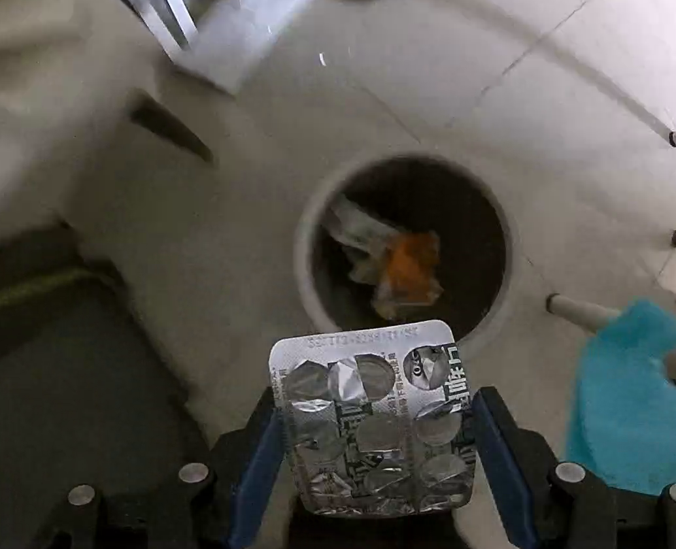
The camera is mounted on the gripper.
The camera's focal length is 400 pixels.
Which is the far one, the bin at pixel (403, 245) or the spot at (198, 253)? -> the spot at (198, 253)
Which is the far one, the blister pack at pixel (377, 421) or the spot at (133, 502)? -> the blister pack at pixel (377, 421)
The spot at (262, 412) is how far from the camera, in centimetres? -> 11.2 centimetres
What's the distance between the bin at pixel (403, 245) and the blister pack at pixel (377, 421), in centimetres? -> 42.9 centimetres
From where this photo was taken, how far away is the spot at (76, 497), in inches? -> 2.5 inches
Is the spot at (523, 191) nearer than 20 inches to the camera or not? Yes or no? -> no
